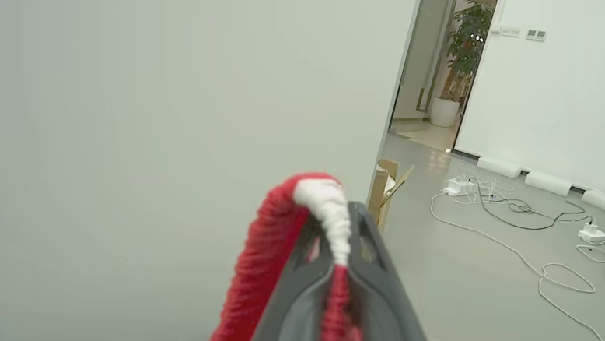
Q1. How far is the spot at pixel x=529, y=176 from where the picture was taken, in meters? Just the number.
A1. 2.91

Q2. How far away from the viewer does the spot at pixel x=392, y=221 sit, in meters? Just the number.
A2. 1.84

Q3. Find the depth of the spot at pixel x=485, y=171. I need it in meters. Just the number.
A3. 3.02

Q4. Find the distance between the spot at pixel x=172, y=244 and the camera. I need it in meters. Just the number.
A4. 0.71

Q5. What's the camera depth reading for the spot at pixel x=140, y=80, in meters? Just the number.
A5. 0.57

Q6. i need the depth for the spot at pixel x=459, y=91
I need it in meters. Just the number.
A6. 4.17

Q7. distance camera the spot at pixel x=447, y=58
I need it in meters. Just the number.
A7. 4.30

